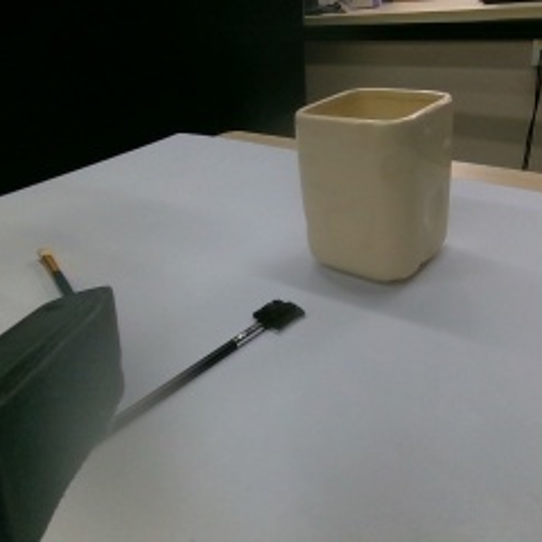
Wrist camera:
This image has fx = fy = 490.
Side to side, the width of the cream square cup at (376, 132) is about 95 millimeters.
